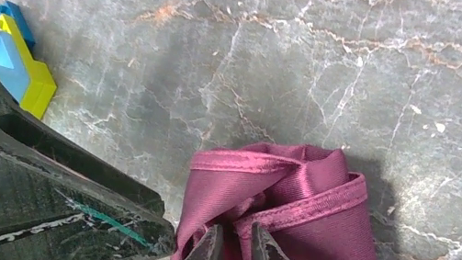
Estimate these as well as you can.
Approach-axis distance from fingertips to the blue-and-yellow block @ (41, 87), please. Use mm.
Looks like 164 mm.
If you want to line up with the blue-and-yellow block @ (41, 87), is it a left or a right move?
Easy: left.
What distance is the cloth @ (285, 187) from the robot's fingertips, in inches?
1.1 in away.
